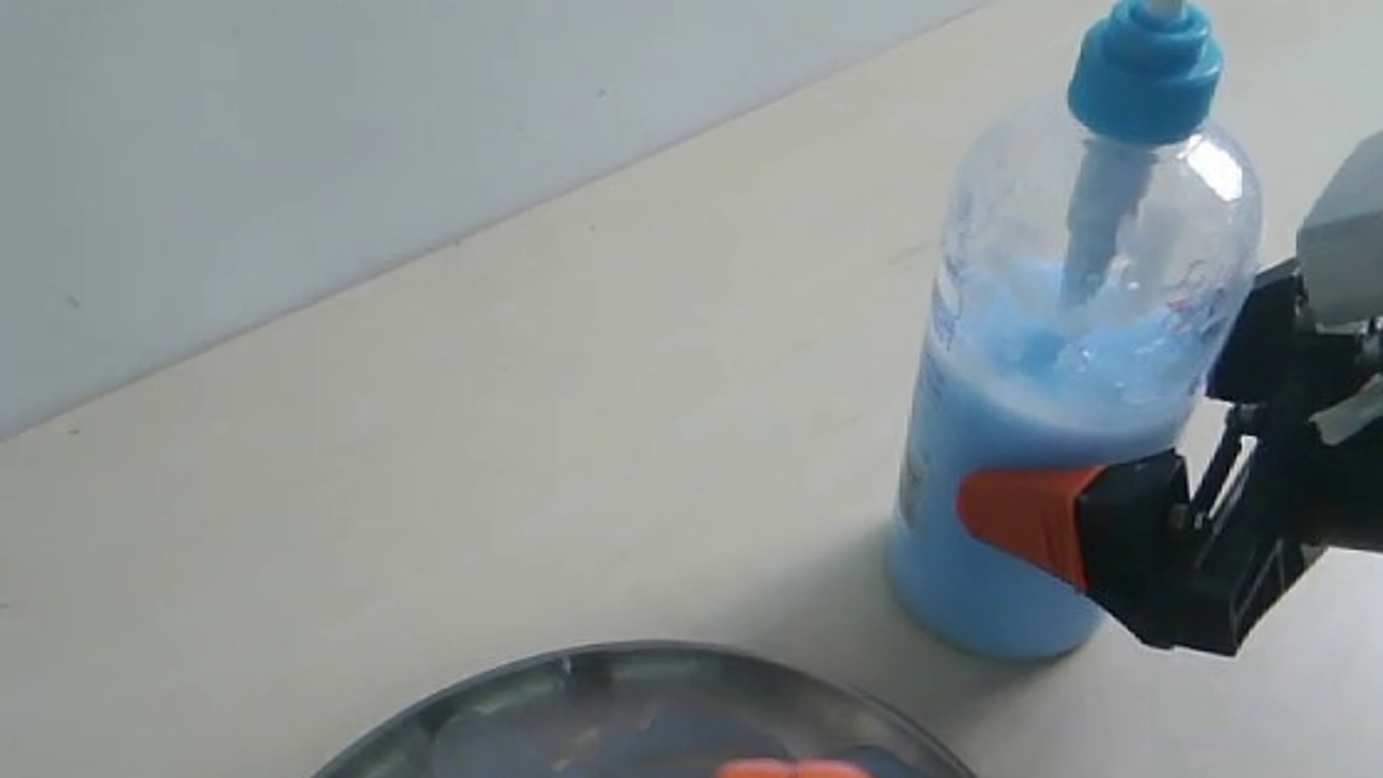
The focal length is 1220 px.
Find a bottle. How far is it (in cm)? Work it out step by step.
Pixel: (1104, 216)
Endpoints: (932, 293), (1212, 357)
Size in the image = sqrt((1212 - 932)^2 + (357 - 293)^2) = 287 px
True size: about 7.7 cm
Distance = focal length * true size / size in the image = 1220 * 7.7 / 287 = 32.7 cm
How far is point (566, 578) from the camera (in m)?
0.46
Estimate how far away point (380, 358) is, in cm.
53.0
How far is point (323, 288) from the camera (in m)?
0.54
